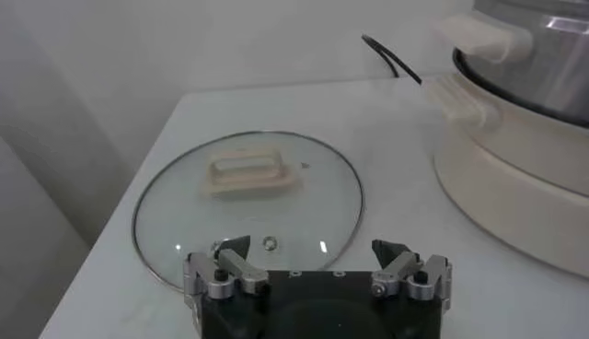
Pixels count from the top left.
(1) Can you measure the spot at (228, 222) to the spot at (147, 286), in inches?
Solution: Just about 4 inches.
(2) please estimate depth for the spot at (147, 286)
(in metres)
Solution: Maybe 0.30 metres.
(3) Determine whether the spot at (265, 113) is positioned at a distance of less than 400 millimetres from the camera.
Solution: No
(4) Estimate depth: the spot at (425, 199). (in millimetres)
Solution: Maybe 370 millimetres.
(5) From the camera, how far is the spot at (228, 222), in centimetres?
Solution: The depth is 35 centimetres.
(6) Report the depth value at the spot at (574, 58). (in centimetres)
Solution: I'd estimate 21 centimetres.
